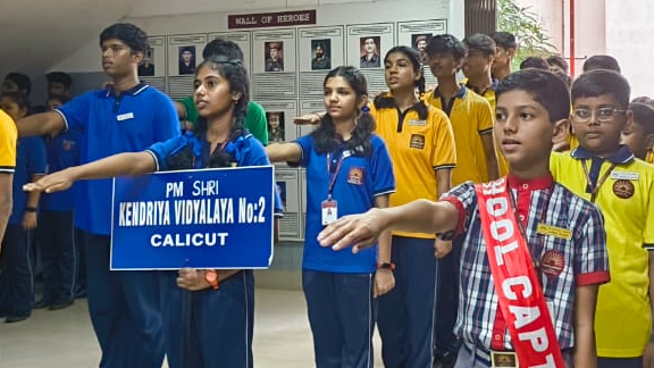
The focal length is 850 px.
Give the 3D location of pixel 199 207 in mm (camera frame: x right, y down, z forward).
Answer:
(-358, 64, 2501)

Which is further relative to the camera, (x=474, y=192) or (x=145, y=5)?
(x=145, y=5)

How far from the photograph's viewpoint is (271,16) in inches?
274

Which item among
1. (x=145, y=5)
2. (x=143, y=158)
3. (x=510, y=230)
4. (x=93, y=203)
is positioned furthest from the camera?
(x=145, y=5)

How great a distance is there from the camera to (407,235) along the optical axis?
375 centimetres

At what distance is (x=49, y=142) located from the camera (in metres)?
6.78

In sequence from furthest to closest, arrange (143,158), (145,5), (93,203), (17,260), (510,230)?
1. (145,5)
2. (17,260)
3. (93,203)
4. (143,158)
5. (510,230)

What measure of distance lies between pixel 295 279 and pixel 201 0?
247cm

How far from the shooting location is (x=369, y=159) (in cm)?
339

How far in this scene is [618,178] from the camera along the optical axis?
2.30 metres

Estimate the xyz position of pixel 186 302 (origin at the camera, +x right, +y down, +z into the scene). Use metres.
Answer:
(-0.41, 0.35, 2.64)

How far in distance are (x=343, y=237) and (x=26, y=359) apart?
13.3ft

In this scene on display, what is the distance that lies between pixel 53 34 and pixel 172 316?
5.20 meters

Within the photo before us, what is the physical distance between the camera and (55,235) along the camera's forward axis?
22.1ft

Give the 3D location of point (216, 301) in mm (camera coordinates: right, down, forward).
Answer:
(-327, 354, 2651)

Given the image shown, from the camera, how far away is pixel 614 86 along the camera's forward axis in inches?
88.9

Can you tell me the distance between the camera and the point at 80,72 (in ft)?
25.3

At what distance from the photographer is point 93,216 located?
12.6ft

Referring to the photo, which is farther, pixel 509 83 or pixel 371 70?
pixel 371 70

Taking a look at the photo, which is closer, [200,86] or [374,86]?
[200,86]

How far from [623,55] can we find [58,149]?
10.4 meters

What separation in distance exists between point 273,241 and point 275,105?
471 cm

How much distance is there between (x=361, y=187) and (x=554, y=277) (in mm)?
1625
